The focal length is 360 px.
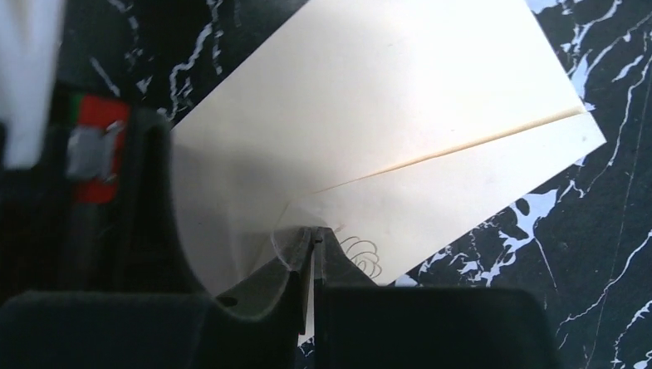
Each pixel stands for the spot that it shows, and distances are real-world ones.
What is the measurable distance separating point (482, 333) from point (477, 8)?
0.415ft

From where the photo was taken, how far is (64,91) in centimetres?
6.5

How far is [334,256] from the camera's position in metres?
0.107

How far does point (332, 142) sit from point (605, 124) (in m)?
0.110

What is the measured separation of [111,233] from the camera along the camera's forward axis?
7.4 centimetres

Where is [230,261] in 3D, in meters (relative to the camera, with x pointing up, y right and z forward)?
(-0.034, -0.042, 0.157)

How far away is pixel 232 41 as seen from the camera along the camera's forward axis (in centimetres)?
12.7

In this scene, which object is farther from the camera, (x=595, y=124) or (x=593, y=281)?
(x=593, y=281)

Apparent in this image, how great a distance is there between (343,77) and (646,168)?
0.134 m

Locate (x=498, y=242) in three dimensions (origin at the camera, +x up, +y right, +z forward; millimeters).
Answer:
(-26, 77, 158)

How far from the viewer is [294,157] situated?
0.142 m

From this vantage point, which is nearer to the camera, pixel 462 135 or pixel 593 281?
pixel 462 135

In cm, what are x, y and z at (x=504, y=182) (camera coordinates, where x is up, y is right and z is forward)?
(0.1, 7.4, 14.7)

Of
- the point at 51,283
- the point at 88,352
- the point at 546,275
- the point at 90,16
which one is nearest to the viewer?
the point at 88,352

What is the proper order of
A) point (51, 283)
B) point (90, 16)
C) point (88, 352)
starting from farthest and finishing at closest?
point (90, 16)
point (51, 283)
point (88, 352)

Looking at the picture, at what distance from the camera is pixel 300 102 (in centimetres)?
13.4

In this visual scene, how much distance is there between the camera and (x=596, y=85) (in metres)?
0.136

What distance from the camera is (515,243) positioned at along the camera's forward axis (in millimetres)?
159

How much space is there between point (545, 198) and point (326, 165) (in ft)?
0.312

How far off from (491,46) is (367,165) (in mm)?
62

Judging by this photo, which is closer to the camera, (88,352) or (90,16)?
(88,352)

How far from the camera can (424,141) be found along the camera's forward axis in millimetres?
140

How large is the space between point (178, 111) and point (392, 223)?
9.5 centimetres
